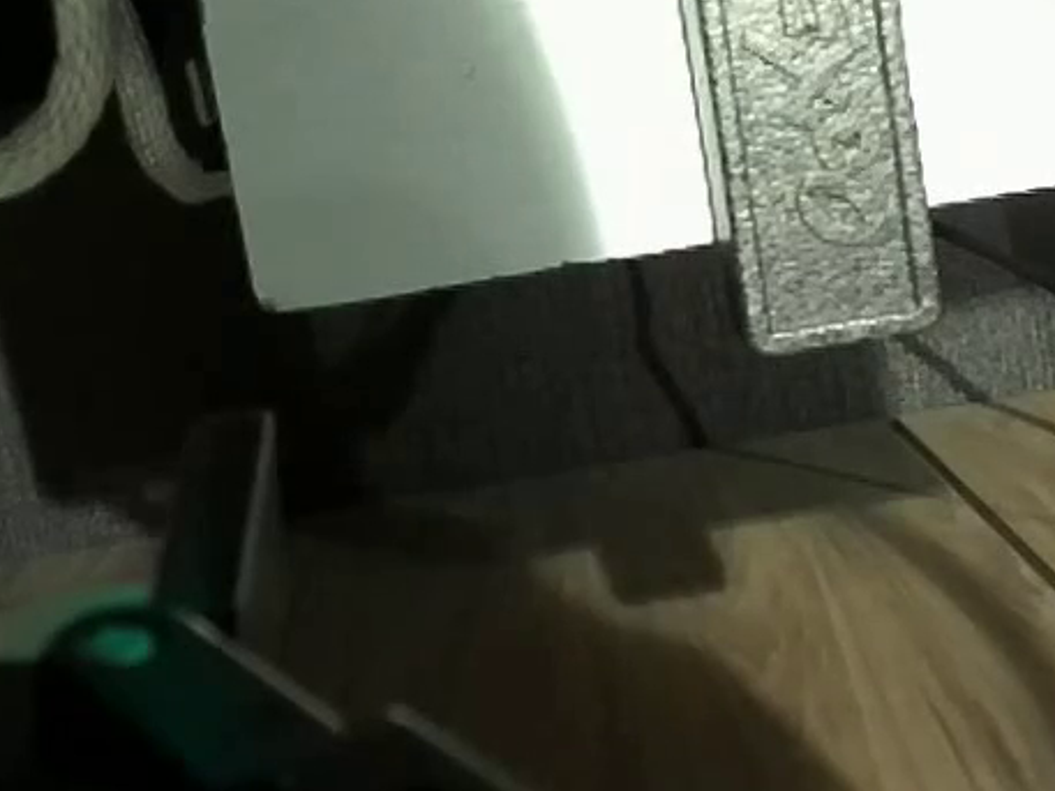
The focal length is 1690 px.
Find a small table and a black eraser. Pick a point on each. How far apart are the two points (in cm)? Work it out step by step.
Small table: at (395, 21), depth ≈ 45.0 cm
Black eraser: at (813, 104), depth ≈ 44.1 cm
Gap across the image ≈ 11.1 cm
Depth gap = 45.0 − 44.1 = 0.9 cm
Straight-line distance = √(gap across the image² + depth gap²) = √(11.1² + 0.9²) = 11.1 cm
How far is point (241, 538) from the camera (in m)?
0.130
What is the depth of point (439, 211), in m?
0.455
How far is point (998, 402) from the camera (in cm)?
131.8
